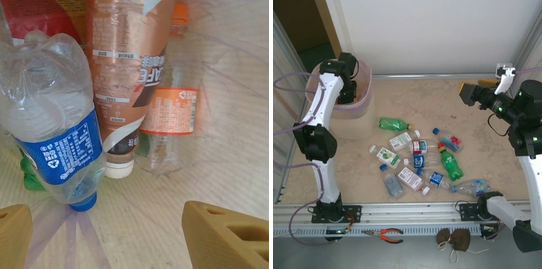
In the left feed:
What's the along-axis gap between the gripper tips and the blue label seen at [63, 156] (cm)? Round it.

The blue label seen at [63, 156] is 5 centimetres ahead.

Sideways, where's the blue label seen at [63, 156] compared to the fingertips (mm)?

Roughly 25 millimetres to the left for the blue label seen at [63, 156].

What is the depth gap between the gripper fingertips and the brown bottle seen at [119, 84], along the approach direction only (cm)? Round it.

About 8 centimetres.

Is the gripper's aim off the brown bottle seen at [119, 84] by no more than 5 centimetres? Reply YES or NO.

YES

